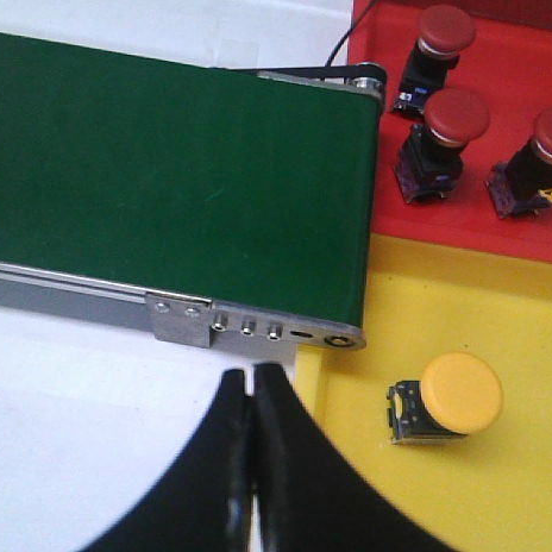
Would the horizontal pixel coordinate of the centre be larger than that of the yellow button at pixel (460, 390)?
[A] yes
[B] no
[B]
Suppose the image is cut down the middle and the two halves trade places. Would the yellow button at pixel (460, 390) then sit in the left-hand half?
[A] yes
[B] no
[A]
